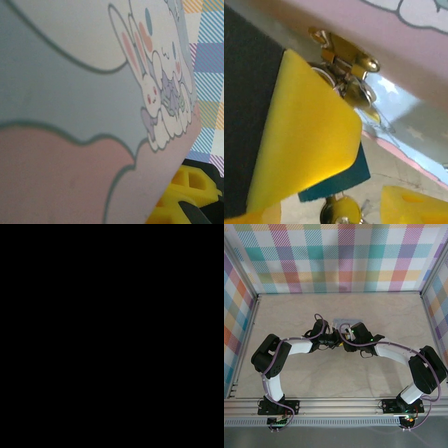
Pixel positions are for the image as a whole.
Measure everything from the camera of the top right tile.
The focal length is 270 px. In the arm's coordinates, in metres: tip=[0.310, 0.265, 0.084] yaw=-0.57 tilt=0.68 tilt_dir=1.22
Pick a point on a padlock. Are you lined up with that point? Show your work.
Padlock: at (338, 186)
Spot straight below the gripper: (349, 181)
Error right in the image ≈ 0.005 m, ignoring height (the point only appears left of the landing spot because of the viewpoint)
Error up in the image ≈ 0.005 m
Image right, in the arm's axes = (cos(yaw), sin(yaw)) = (cos(-0.57), sin(-0.57)) = (0.842, -0.540)
Image up, in the arm's axes = (-sin(yaw), cos(yaw)) = (0.540, 0.842)
Move = error right * image right + error up * image up = 0.005 * (0.842, -0.540) + 0.005 * (0.540, 0.842) = (0.007, 0.002) m
New position = tip + move = (0.310, 0.265) + (0.007, 0.002) = (0.317, 0.267) m
Length of the move = sqrt(0.007^2 + 0.002^2) = 0.007 m
Lined up (within 0.02 m)? 0.007 < 0.02, so yes
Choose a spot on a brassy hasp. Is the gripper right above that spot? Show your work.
Brassy hasp: at (345, 62)
Spot straight below the gripper: (349, 181)
Error right in the image ≈ 0.009 m
Error up in the image ≈ 0.044 m
Image right, in the arm's axes = (cos(yaw), sin(yaw)) = (cos(-0.57), sin(-0.57)) = (0.842, -0.540)
Image up, in the arm's axes = (-sin(yaw), cos(yaw)) = (0.540, 0.842)
Move = error right * image right + error up * image up = 0.009 * (0.842, -0.540) + 0.044 * (0.540, 0.842) = (0.031, 0.032) m
New position = tip + move = (0.310, 0.265) + (0.031, 0.032) = (0.341, 0.297) m
Length of the move = sqrt(0.031^2 + 0.032^2) = 0.045 m
Lined up (within 0.02 m)? 0.045 >= 0.02, so no
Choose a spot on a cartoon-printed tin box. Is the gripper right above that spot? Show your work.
Cartoon-printed tin box: at (430, 18)
Spot straight below the gripper: (349, 181)
Error right in the image ≈ 0.032 m
Error up in the image ≈ 0.049 m
Image right, in the arm's axes = (cos(yaw), sin(yaw)) = (cos(-0.57), sin(-0.57)) = (0.842, -0.540)
Image up, in the arm's axes = (-sin(yaw), cos(yaw)) = (0.540, 0.842)
Move = error right * image right + error up * image up = 0.032 * (0.842, -0.540) + 0.049 * (0.540, 0.842) = (0.053, 0.024) m
New position = tip + move = (0.310, 0.265) + (0.053, 0.024) = (0.363, 0.289) m
Length of the move = sqrt(0.053^2 + 0.024^2) = 0.058 m
Lined up (within 0.02 m)? 0.058 >= 0.02, so no
